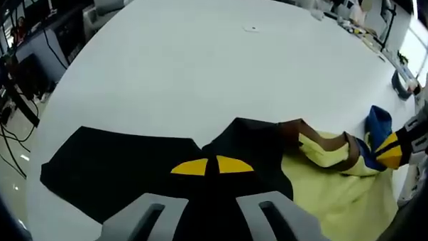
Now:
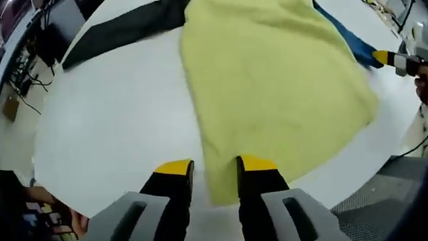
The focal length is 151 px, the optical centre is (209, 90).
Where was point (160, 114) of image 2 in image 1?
out of view
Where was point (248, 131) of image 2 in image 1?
out of view
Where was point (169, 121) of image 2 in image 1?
out of view
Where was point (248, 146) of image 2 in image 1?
out of view
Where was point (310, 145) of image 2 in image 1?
out of view
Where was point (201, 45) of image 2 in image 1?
hidden
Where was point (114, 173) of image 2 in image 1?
out of view
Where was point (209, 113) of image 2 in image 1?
out of view
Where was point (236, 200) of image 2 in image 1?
out of view
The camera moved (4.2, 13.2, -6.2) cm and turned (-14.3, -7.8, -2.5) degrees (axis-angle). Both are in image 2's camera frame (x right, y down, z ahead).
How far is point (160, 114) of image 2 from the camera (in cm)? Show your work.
In image 1: out of view, so can't triangulate
Depth ~ 14.7 cm
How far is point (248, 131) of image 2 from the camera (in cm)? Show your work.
In image 1: out of view, so can't triangulate
Depth ~ 13.4 cm
